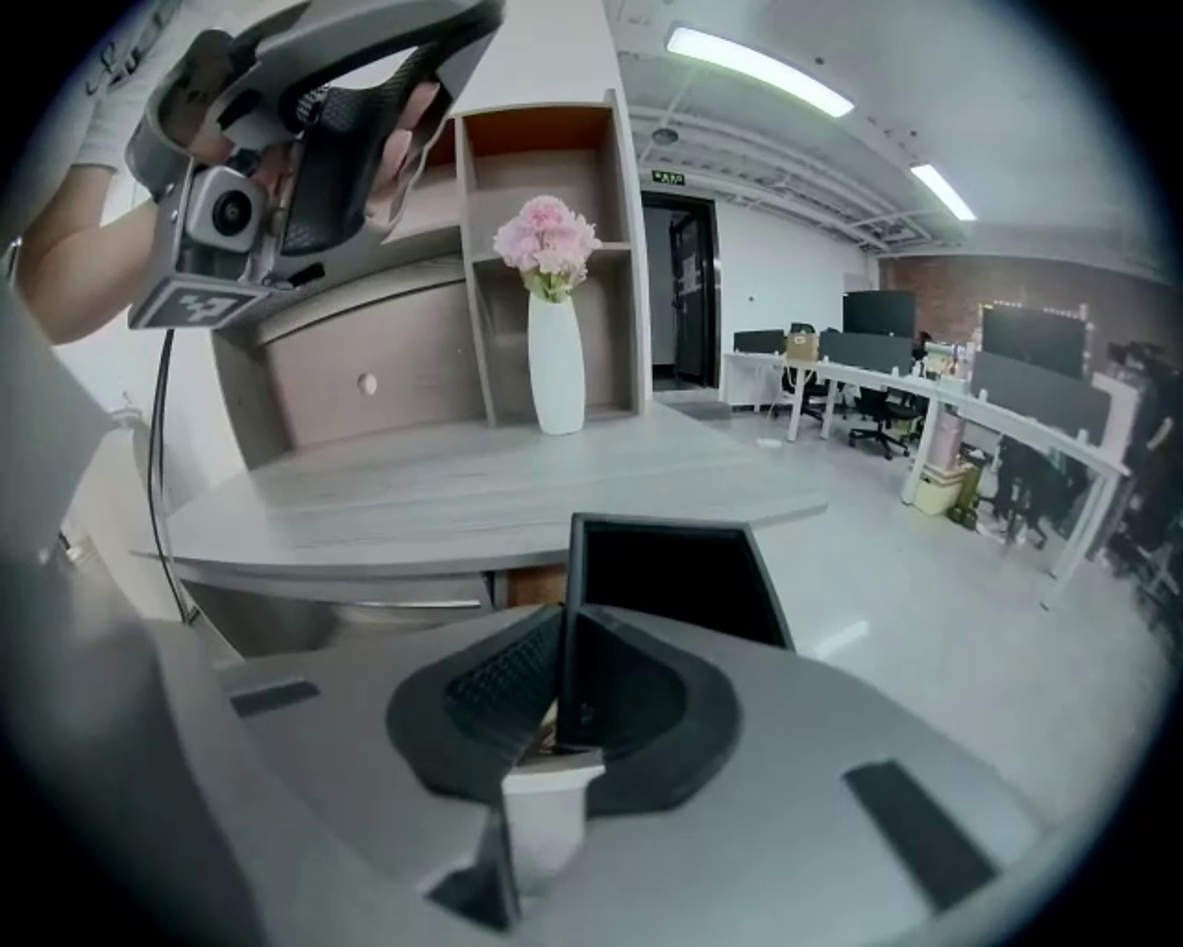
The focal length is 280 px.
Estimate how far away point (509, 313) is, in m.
0.491
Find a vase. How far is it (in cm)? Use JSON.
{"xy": [557, 354], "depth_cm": 35.4}
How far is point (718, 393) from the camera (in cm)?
323.8
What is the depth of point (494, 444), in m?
0.373
